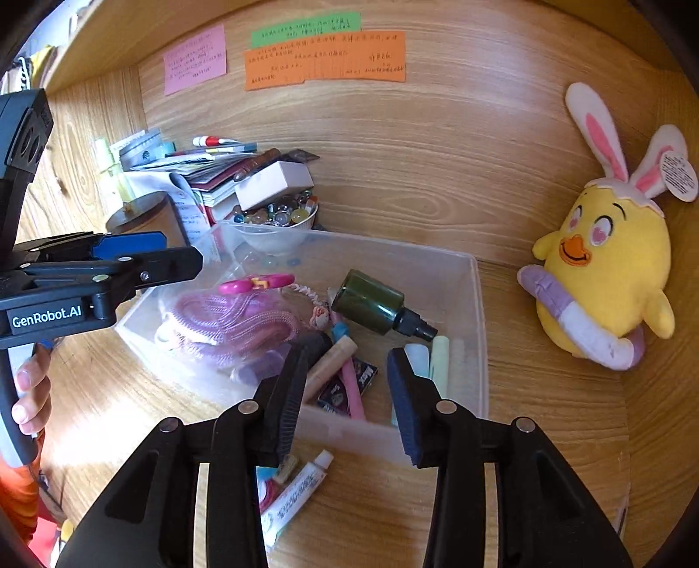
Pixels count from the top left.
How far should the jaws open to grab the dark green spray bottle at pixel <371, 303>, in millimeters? About 40 millimeters, judging by the image.
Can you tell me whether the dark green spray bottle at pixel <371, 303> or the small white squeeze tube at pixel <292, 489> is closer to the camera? The closer one is the small white squeeze tube.
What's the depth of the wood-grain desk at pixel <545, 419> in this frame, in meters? Somewhere near 0.165 meters.
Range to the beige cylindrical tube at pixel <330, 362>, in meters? I'd say 0.191 meters.
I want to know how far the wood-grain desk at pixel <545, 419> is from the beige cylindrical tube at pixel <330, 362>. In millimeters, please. I'd say 195 millimeters.
